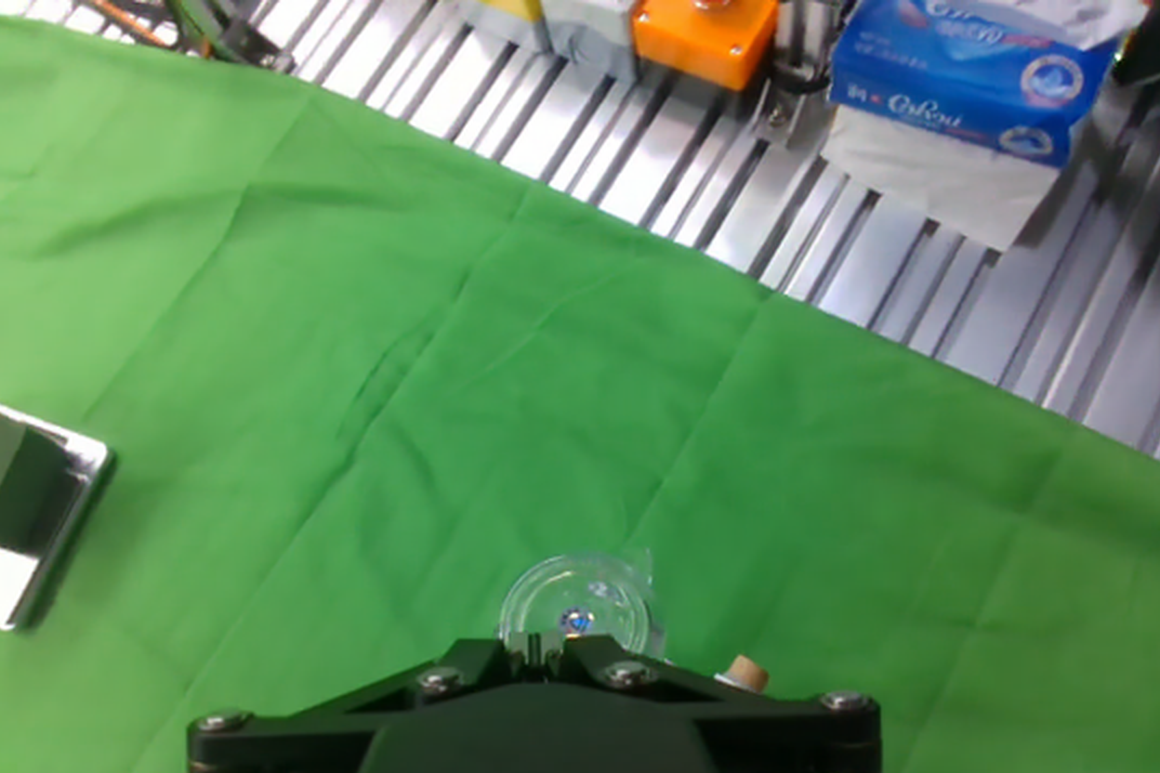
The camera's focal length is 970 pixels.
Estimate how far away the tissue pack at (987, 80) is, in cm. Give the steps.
Actual size ≈ 13.5 cm
Endpoints: (838, 45), (1089, 105)
Size in pixels = √((1089 - 838)² + (105 - 45)²) = 258 px
Depth = focal length × actual size / size in pixels = 970 × 13.5 / 258 = 50.8 cm
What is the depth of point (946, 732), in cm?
50.4
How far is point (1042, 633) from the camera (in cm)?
51.2
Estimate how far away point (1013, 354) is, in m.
0.570
